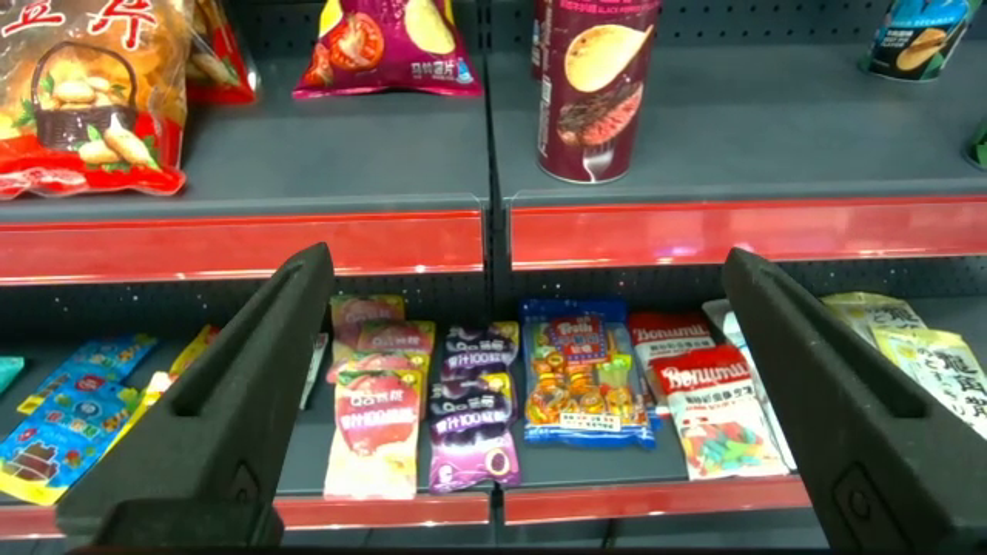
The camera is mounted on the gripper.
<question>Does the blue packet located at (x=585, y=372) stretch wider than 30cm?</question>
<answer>Nope</answer>
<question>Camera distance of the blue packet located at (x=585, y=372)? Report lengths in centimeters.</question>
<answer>67.7</answer>
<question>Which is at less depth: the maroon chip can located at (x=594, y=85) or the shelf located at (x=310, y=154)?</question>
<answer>maroon chip can</answer>
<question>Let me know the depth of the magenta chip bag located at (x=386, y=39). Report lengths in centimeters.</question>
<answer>41.9</answer>
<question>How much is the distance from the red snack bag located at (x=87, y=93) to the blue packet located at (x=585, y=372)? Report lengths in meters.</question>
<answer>0.575</answer>
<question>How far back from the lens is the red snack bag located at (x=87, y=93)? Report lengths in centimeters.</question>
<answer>34.0</answer>
